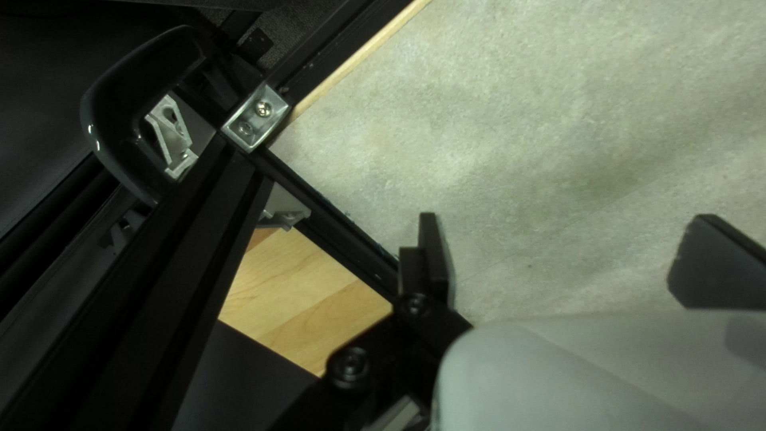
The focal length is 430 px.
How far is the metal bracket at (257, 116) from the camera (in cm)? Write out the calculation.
Real span ≈ 3.4 cm
Edge pixels: (234, 141), (278, 94)
Apparent span = √((278 − 234)² + (141 − 94)²) = 64 px
Distance from the camera = focal length × real span / apparent span = 430 × 3.4 / 64 = 22.8 cm
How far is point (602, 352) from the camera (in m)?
0.073
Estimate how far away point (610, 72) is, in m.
0.220
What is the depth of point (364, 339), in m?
0.104
